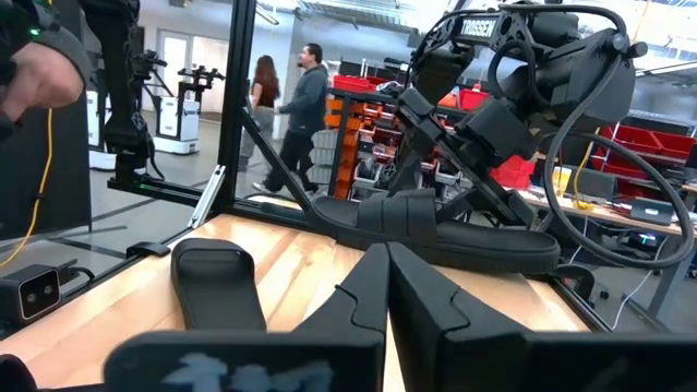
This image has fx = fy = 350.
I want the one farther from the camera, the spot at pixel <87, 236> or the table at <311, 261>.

spot at pixel <87, 236>

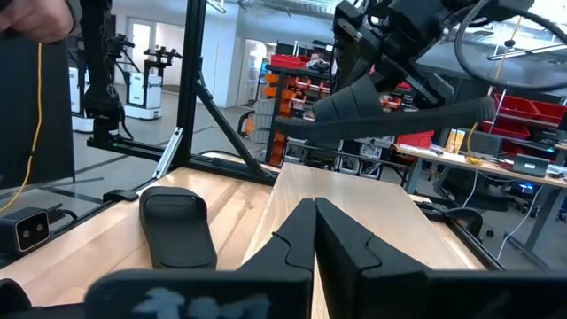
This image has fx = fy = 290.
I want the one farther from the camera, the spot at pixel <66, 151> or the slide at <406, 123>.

spot at pixel <66, 151>

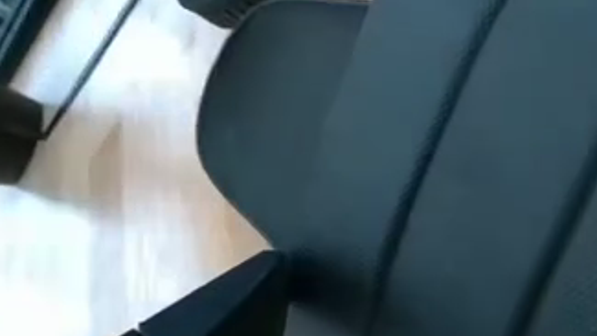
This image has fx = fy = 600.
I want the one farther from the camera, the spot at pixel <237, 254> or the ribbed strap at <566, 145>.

spot at pixel <237, 254>

